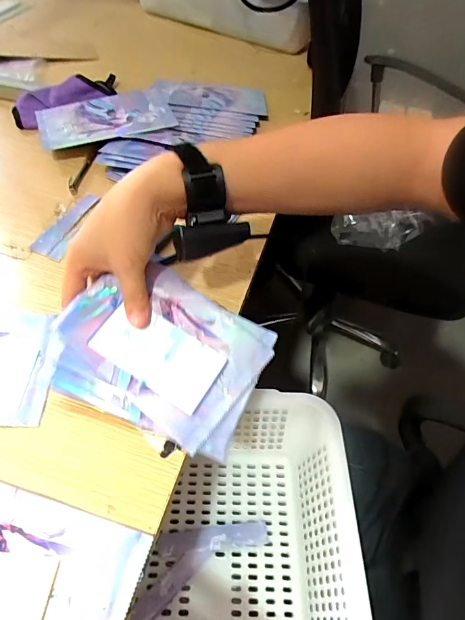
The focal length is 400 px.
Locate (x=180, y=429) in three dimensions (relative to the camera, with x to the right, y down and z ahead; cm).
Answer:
(-4.5, 10.4, 35.3)

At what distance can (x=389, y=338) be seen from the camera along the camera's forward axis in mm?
1285

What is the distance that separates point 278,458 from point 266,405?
9.2 cm

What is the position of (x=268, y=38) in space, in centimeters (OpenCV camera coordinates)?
(7.7, -57.9, 85.9)

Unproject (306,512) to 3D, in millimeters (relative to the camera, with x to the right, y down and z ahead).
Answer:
(81, 222, 443)

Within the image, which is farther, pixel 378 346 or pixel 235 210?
pixel 378 346

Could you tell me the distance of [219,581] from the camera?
0.422 m

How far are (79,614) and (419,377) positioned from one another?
127.0cm

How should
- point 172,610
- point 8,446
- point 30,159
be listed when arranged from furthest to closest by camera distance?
point 30,159, point 172,610, point 8,446

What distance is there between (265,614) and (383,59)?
42.86 inches

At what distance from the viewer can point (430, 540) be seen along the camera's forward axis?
1.231ft

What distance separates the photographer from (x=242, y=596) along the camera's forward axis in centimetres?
41.5

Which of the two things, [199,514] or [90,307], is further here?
[199,514]

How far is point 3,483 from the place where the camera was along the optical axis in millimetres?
319

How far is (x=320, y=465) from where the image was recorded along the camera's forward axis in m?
0.428

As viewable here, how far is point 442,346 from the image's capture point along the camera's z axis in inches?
51.53

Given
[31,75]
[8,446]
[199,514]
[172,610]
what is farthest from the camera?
[31,75]

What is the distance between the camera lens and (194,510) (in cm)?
46.5

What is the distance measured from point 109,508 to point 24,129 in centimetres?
58.2

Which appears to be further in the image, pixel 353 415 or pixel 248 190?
pixel 353 415

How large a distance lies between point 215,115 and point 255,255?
1.037ft

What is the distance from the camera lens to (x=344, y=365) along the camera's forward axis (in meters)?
1.292

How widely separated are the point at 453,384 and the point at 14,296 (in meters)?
1.344
